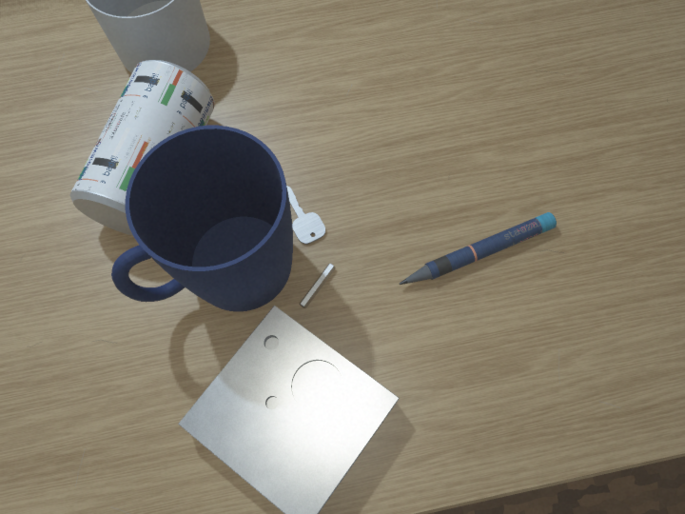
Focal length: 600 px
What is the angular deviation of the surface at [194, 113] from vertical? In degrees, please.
about 23 deg
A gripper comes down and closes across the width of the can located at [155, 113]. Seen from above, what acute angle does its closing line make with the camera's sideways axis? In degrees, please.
about 20 deg
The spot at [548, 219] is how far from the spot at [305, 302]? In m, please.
about 0.194 metres
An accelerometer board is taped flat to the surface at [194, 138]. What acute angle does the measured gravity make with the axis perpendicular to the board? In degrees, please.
about 89 deg
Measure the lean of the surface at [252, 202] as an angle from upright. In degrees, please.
about 6 deg
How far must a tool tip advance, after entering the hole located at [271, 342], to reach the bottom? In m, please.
about 0.007 metres
